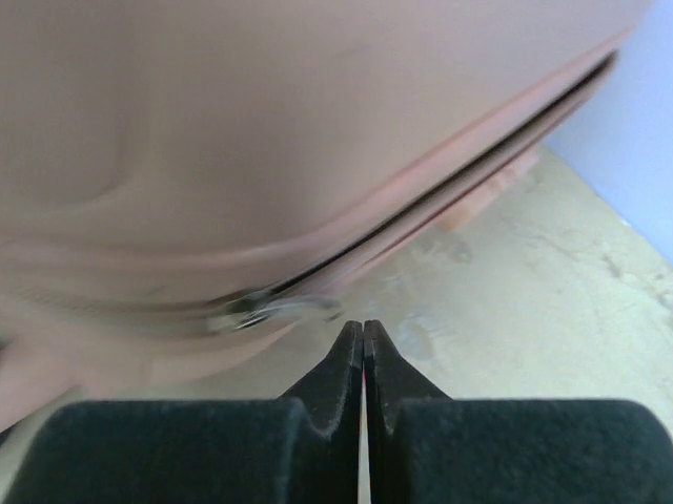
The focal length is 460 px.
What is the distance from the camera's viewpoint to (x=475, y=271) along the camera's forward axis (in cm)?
31.1

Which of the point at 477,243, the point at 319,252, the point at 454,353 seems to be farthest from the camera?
the point at 477,243

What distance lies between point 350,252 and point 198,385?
122mm

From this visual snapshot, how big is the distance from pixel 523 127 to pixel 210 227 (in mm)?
162

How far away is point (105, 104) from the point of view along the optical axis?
6.3 cm

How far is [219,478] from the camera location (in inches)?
1.24

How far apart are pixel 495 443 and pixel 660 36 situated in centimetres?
41.3

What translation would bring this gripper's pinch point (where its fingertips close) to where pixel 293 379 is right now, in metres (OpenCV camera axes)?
(-0.030, 0.037, 0.086)

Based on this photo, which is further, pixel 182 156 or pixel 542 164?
pixel 542 164

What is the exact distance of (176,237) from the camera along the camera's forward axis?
0.287 feet

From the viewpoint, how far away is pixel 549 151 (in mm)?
418

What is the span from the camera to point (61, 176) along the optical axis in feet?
0.226

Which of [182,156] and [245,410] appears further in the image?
[182,156]

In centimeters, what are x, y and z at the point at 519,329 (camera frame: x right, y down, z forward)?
(12.4, 5.2, 30.0)

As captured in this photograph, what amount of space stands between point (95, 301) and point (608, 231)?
41.7cm

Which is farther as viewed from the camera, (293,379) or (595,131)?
(595,131)

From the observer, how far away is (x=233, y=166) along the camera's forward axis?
8.2cm

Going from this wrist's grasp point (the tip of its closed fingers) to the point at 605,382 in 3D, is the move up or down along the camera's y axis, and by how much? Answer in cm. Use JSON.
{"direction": "down", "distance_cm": 6.3}

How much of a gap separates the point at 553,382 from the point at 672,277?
205mm

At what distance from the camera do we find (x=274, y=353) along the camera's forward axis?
236 millimetres

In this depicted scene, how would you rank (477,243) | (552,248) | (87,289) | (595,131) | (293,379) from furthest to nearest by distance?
(595,131) → (552,248) → (477,243) → (293,379) → (87,289)

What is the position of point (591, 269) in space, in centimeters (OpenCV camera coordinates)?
(20.8, 1.4, 35.7)

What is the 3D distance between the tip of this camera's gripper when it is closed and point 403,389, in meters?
0.061

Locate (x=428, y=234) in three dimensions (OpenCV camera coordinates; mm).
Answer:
(64, -12, 312)

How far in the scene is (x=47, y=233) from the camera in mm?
76

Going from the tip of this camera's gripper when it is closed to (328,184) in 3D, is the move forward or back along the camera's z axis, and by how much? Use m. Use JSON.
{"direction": "back", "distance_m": 0.045}

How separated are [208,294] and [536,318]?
0.882 feet
